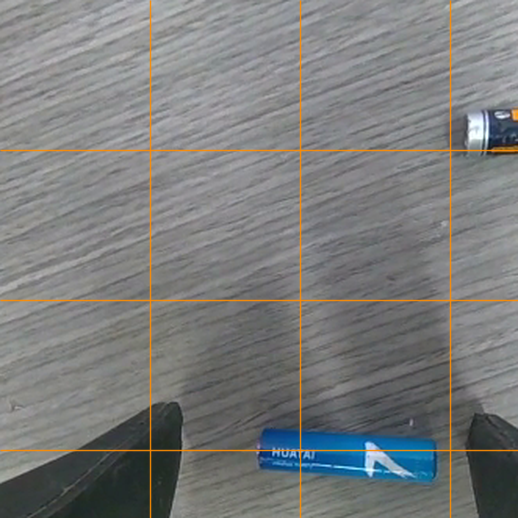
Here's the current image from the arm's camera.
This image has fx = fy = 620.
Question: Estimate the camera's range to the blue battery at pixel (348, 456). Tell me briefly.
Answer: Around 14.5 centimetres.

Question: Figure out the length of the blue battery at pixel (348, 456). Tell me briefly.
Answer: Looks like 4.3 centimetres.

